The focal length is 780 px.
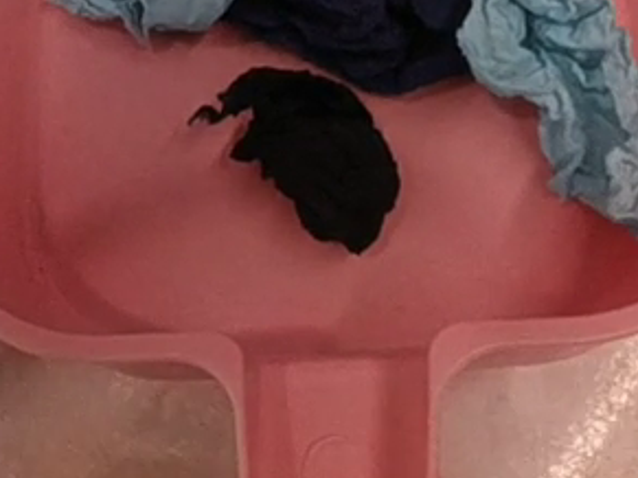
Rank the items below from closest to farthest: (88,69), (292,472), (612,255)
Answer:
(292,472) < (612,255) < (88,69)

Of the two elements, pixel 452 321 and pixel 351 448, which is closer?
pixel 351 448

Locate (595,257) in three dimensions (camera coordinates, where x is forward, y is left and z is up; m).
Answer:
(0.135, -0.050, -0.004)

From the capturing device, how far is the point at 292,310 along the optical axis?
0.139 m

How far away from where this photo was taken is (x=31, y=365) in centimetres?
15.8

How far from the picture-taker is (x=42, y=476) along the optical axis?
0.508 feet

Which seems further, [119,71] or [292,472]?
[119,71]

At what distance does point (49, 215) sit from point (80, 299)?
0.061 ft

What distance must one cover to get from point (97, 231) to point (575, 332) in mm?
90

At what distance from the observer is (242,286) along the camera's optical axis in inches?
5.55

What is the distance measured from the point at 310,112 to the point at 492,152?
0.115 feet

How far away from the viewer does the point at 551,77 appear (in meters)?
0.130

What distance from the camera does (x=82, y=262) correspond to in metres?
0.143

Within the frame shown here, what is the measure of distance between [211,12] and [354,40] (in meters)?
0.029

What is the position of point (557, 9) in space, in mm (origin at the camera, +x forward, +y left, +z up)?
(129, -43, 40)

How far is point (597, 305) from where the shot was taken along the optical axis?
128 mm

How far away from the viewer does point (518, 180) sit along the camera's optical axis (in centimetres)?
14.0

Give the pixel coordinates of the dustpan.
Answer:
(69, 257)
